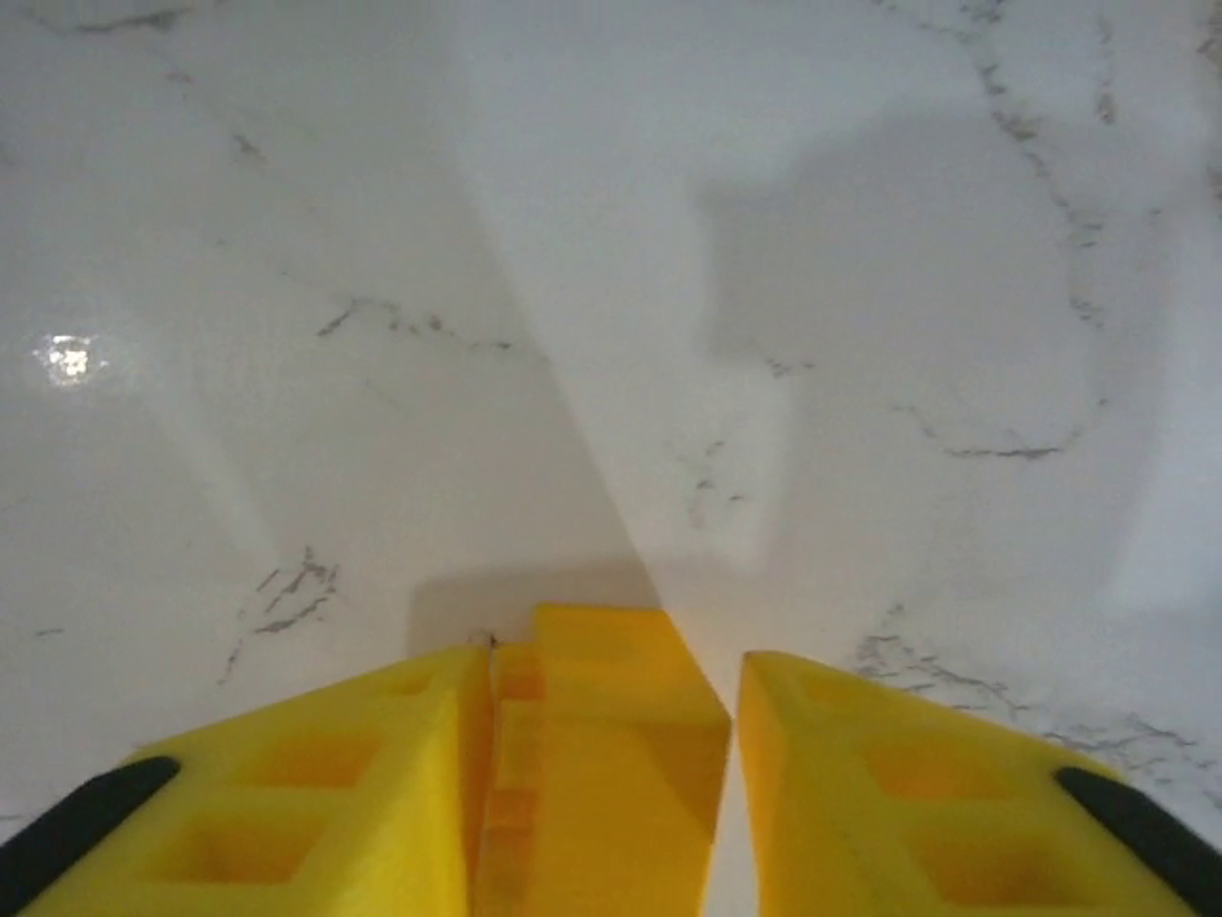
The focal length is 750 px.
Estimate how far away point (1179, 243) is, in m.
0.11
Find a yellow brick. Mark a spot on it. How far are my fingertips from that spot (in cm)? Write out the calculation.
Where the fingertips would meet: at (615, 688), depth: about 9.5 cm
Yellow brick: at (608, 736), depth: about 7.8 cm
Ahead = object depth - fingertip depth = 7.8 - 9.5 = -1.7 cm
Right of the fingertips: about -0.1 cm
Down from the fingertips: about 0.0 cm
Straight-line distance = sqrt(ahead^2 + right^2 + down^2) = sqrt((-1.7)^2 + (-0.1)^2 + 0.0^2) = 1.7 cm
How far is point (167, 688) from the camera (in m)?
0.10
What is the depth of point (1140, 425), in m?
0.12
